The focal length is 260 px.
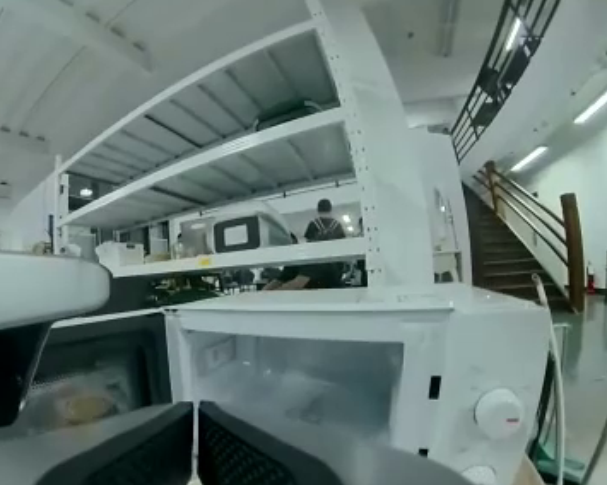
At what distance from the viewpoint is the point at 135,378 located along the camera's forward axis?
0.255 meters

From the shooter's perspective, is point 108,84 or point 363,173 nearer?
point 363,173

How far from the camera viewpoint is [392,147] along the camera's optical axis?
1.173 m

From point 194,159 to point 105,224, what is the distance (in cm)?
117.7

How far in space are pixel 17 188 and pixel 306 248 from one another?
16.858 feet

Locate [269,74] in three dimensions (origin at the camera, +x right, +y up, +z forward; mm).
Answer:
(-108, 779, 1122)

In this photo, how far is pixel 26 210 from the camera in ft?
9.189

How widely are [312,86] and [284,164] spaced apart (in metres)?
0.457

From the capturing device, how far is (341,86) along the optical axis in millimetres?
834

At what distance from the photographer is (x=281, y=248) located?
2.789 feet

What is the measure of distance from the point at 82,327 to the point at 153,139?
5.039 feet

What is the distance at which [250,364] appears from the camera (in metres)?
0.526

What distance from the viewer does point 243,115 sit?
4.595 feet

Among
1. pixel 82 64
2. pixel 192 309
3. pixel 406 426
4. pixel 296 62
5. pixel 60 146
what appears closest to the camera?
pixel 406 426

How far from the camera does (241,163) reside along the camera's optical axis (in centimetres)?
107.5

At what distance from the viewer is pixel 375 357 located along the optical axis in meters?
0.483

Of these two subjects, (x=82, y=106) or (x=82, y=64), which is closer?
(x=82, y=64)

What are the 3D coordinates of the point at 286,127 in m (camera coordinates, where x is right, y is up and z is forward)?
(-0.041, 0.391, 0.874)

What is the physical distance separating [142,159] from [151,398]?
1.818 meters

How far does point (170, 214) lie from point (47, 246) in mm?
3452

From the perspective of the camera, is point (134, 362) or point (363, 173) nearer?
point (134, 362)

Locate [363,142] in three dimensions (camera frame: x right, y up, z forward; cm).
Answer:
(18.8, 29.8, 80.7)

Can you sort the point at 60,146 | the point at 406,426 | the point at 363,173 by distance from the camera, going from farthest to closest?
the point at 60,146, the point at 363,173, the point at 406,426
